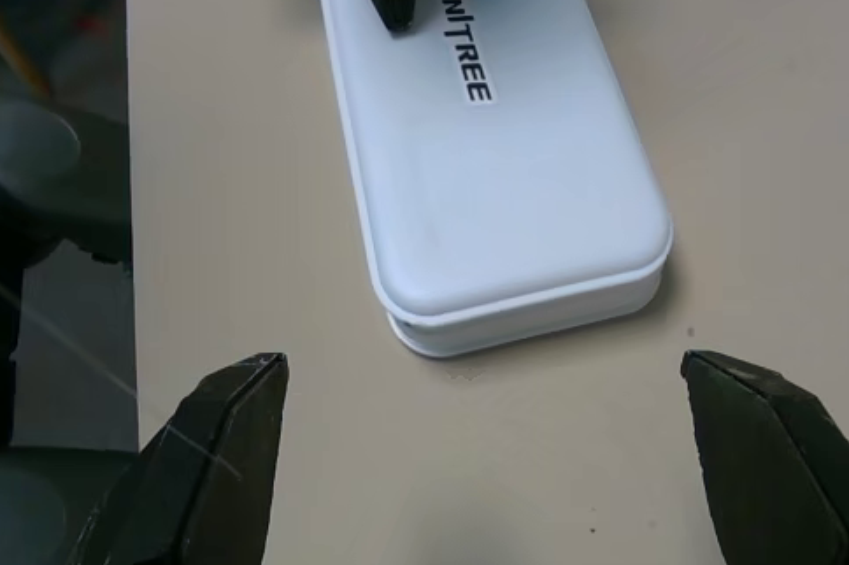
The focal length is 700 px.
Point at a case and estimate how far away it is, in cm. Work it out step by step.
Pixel: (497, 162)
Edges: (347, 144), (621, 93)
Apparent size = sqrt((621 - 347)**2 + (144 - 93)**2) = 279 px
Real size ~ 8.4 cm
Depth = focal length * real size / apparent size = 700 * 8.4 / 279 = 21.1 cm
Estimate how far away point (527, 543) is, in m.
0.183
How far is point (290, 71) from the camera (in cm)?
25.7
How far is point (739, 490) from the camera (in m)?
0.100
